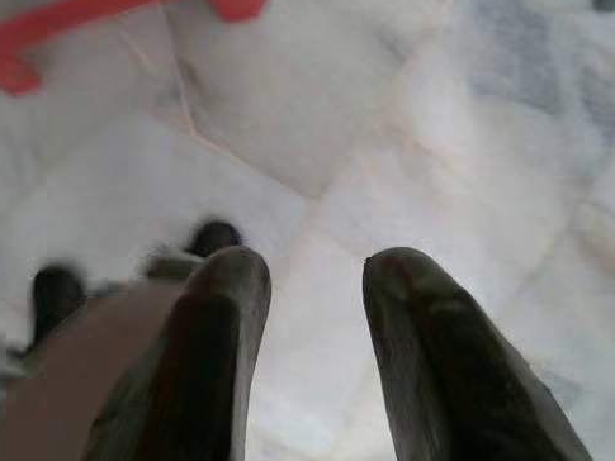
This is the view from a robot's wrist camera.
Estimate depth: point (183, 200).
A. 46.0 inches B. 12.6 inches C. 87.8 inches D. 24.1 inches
D
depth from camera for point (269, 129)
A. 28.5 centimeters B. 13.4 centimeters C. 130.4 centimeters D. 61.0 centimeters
D
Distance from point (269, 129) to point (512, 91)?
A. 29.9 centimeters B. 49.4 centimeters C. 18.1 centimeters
A
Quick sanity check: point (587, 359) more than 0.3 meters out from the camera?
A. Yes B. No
A
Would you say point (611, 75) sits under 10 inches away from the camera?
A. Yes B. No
B
